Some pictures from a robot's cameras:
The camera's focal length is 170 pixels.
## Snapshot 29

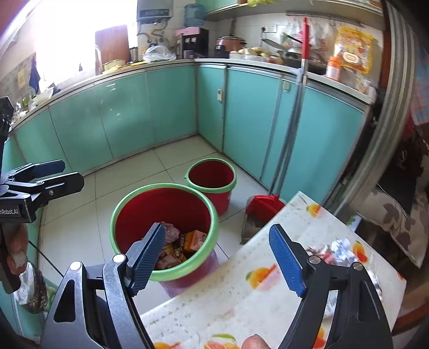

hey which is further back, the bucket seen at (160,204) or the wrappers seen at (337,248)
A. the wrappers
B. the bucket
B. the bucket
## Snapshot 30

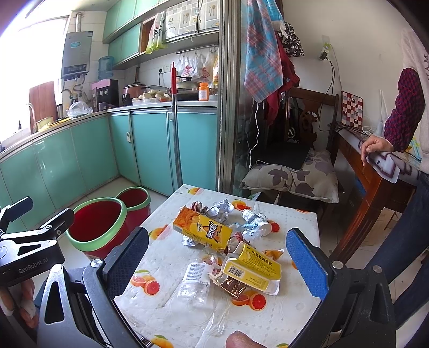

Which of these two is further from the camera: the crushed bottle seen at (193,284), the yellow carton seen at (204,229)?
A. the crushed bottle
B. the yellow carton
B. the yellow carton
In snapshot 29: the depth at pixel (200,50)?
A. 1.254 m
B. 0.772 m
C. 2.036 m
A. 1.254 m
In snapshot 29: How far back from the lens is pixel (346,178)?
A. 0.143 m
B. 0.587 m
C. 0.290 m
B. 0.587 m
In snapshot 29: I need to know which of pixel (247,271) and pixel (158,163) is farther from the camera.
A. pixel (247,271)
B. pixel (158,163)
B. pixel (158,163)
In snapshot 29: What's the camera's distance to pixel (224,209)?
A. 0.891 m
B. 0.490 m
A. 0.891 m
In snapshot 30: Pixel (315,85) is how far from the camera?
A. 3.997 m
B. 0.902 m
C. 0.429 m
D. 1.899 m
B. 0.902 m
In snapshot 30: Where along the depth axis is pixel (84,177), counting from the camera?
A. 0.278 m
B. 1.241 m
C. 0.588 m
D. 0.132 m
B. 1.241 m
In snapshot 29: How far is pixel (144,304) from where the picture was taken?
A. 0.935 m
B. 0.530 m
B. 0.530 m
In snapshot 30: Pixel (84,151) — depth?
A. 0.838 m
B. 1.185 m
B. 1.185 m
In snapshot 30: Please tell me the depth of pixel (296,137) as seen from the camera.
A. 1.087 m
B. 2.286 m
A. 1.087 m
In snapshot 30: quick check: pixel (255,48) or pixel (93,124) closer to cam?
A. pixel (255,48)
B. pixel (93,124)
A. pixel (255,48)
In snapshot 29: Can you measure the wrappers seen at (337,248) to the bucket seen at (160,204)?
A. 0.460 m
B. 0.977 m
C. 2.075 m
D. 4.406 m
A. 0.460 m
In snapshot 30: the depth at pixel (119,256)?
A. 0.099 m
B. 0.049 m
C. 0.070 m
C. 0.070 m
